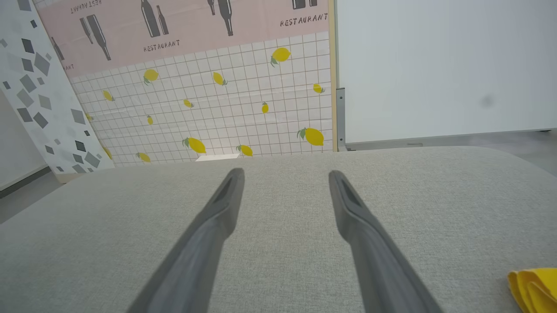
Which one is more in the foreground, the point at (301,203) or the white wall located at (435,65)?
the point at (301,203)
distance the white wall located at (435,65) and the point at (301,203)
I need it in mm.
~932 mm
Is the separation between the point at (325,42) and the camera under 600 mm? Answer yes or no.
no
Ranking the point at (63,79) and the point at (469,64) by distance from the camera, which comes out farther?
the point at (63,79)
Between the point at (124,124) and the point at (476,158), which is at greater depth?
the point at (124,124)
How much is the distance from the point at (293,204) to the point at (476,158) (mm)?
~336 mm
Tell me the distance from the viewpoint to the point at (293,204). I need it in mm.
~318 mm
